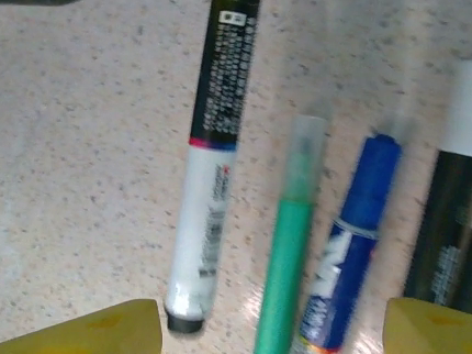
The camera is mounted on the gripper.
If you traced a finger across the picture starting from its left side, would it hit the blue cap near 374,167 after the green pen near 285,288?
yes
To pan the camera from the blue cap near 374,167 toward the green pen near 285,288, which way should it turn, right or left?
left
